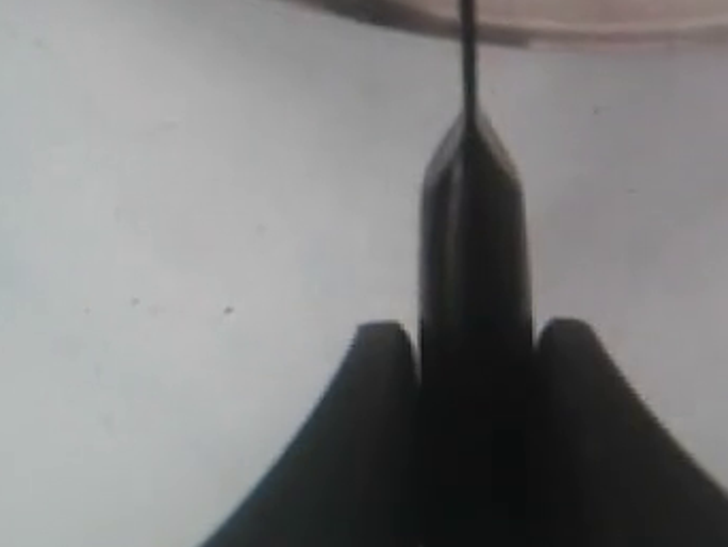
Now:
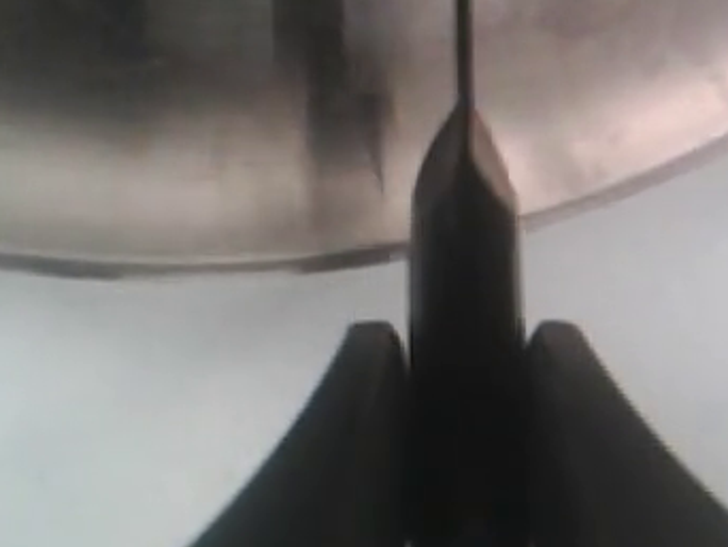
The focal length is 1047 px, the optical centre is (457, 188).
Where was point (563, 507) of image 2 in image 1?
on the gripper
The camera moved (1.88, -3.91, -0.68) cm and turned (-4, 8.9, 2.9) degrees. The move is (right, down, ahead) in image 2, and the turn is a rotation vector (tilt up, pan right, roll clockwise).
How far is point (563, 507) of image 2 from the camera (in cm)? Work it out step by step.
Same point in image 1: it moves with the camera, so can't triangulate
Estimated depth ≈ 9.0 cm
